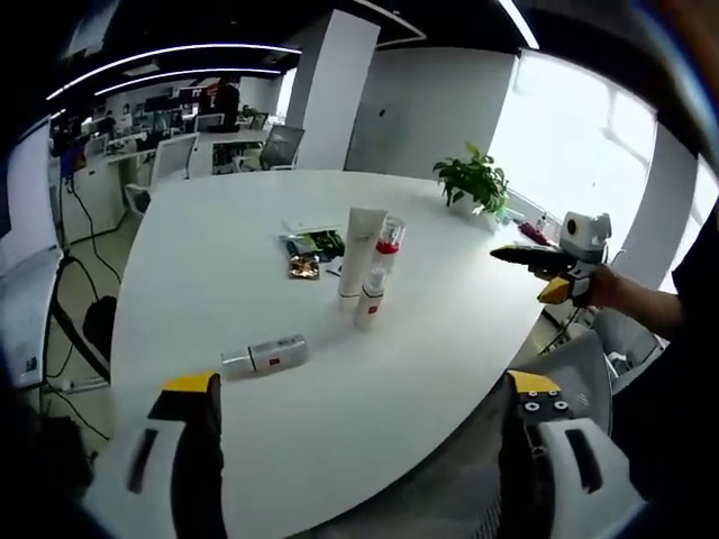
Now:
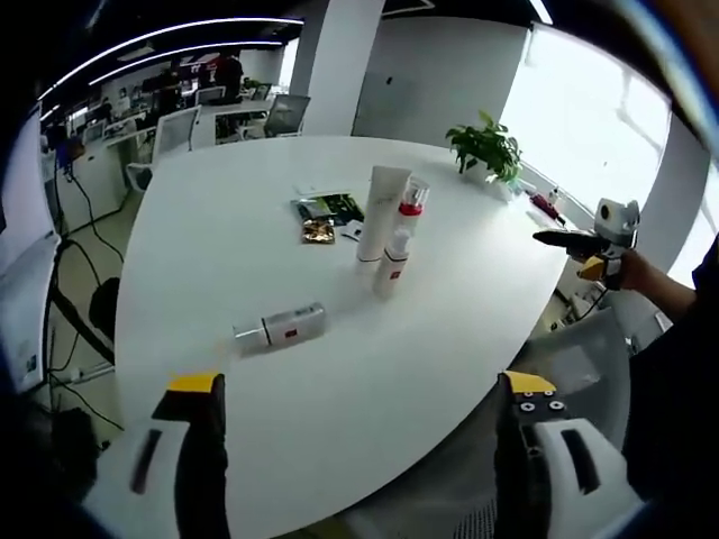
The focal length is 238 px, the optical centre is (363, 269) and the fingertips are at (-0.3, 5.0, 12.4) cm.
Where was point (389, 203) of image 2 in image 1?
[366, 242]
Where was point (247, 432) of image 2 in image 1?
[239, 450]
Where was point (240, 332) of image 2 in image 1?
[228, 359]
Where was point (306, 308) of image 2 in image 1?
[288, 339]
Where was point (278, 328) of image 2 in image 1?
[262, 356]
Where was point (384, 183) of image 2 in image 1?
[361, 223]
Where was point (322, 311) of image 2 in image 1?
[304, 343]
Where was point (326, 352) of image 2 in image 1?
[309, 379]
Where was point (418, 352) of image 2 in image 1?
[396, 380]
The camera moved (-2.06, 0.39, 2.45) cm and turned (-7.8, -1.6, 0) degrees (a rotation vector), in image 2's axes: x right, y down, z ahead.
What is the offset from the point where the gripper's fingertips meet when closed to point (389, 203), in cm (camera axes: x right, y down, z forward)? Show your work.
Same point in image 1: (366, 242)
Lens distortion: small
Corrected for the turn = (366, 242) rotated by (7.8, 1.6, 0) degrees = (373, 208)
Disparity in x = 373 - 389 = -16 px
Pixels from centre = 373 - 363 = 10 px
Depth = (focal length * move right - pixels from centre * move ahead) / disparity = (238 * (-2.06) - 10 * 2.45) / (-16) = (-490.28 - 24.5) / (-16) = -514.78 / (-16) = 32.2 cm
Right of the camera ≈ 3.5 cm
Down from the camera ≈ -9.2 cm
Offset = (right, down, depth) - fingertips = (3.5, -9.2, 32.2) - (-0.3, 5.0, 12.4) = (3.8, -14.2, 19.8) cm
If I closed now, would that point be between the fingertips? no
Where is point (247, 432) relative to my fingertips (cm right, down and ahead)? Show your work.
Same point in image 1: (239, 450)
Lens distortion: too large to triangulate
Depth by eye ≈ 19.0 cm
Right of the camera ≈ -12.7 cm
Down from the camera ≈ 17.8 cm
Offset = (right, down, depth) - fingertips = (-12.7, 17.8, 19.0) - (-0.3, 5.0, 12.4) = (-12.4, 12.8, 6.6) cm
If I closed now, would that point be between the fingertips? no
